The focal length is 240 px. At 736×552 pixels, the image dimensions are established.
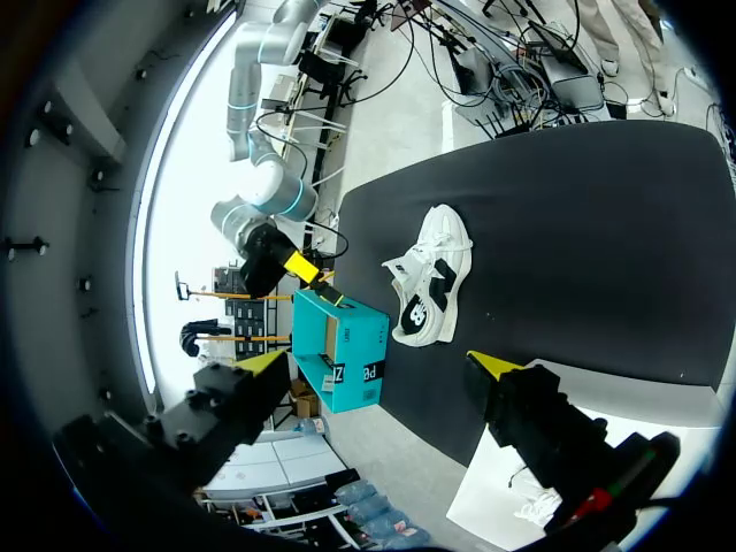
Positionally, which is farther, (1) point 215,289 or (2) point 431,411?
(1) point 215,289

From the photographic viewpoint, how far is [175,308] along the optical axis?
2.394 metres

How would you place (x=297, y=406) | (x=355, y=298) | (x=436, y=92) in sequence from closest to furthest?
(x=355, y=298), (x=436, y=92), (x=297, y=406)

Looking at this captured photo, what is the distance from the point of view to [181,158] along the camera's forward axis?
2.256 metres

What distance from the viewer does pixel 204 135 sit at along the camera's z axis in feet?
7.823

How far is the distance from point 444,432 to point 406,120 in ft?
7.200

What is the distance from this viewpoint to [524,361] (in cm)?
33.4

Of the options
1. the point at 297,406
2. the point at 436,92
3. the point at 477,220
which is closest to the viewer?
the point at 477,220

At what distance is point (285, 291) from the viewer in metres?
3.283

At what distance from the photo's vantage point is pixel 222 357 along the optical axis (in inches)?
98.10

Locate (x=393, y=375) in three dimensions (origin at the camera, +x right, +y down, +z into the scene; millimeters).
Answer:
(55, 288, 619)

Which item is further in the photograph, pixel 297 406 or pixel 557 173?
pixel 297 406

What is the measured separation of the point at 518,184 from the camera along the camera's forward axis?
0.362 m

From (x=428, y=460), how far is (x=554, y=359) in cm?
168.5

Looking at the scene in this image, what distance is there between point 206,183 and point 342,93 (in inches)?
88.83

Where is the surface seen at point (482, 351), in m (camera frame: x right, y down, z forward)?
(0.206, 0.153, 0.408)

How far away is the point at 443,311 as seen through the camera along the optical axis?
45.1cm

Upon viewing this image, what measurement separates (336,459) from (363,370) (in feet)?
9.575

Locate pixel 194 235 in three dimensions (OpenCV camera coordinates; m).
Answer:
(-2.318, -0.457, 2.496)

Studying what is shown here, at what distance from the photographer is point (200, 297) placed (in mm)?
2081

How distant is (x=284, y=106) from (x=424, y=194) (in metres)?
3.142

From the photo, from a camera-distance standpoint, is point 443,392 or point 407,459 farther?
point 407,459

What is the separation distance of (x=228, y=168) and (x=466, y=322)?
3.432 m
